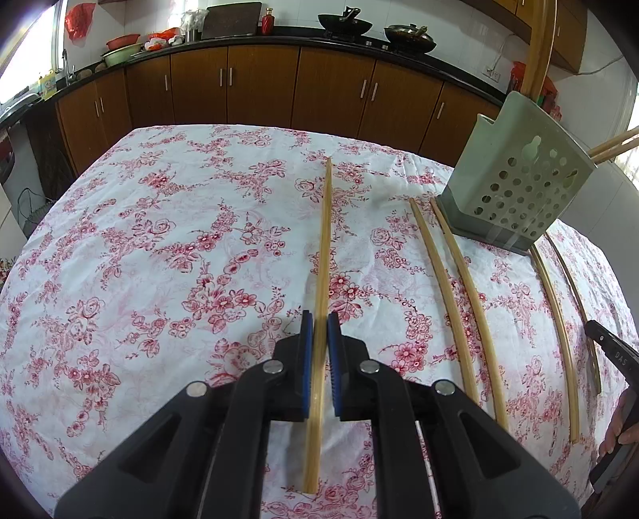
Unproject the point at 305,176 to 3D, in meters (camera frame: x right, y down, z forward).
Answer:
(-0.011, -0.077, 0.214)

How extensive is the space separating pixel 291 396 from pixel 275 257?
0.10m

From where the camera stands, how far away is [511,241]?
19.5 centimetres

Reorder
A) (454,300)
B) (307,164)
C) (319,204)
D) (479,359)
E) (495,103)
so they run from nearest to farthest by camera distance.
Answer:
(479,359), (454,300), (319,204), (307,164), (495,103)

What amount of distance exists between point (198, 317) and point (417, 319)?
5.00 inches

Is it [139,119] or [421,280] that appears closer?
[421,280]

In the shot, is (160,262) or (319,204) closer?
(160,262)

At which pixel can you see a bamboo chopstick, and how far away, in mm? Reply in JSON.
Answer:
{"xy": [324, 248], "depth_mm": 161}

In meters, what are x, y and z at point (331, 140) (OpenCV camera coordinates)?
(0.016, -0.146, 0.275)

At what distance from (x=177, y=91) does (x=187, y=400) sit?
1.57 metres

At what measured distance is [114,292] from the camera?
0.11 meters

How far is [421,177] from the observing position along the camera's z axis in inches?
9.99

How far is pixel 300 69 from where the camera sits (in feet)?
3.06

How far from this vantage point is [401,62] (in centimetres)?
85.0

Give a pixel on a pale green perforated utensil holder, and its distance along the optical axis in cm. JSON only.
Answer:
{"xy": [519, 175], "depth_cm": 14.0}

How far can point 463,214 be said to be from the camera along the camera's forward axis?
7.37 inches

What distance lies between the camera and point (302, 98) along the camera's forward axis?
106.3 cm

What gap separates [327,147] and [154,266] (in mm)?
217

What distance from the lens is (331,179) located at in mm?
217
